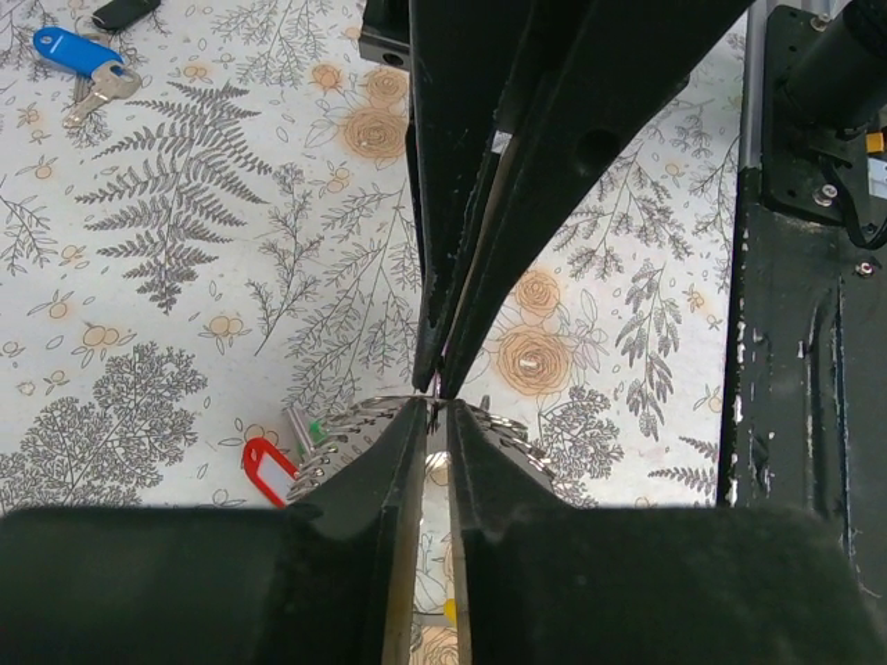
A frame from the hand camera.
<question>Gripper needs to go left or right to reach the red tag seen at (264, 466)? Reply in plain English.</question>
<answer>My answer: left.</answer>
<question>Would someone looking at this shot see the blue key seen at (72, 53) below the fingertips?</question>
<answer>No.</answer>
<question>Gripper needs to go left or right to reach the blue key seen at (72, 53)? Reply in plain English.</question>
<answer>My answer: left.</answer>
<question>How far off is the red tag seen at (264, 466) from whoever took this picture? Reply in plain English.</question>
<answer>Depth: 251 mm.</answer>
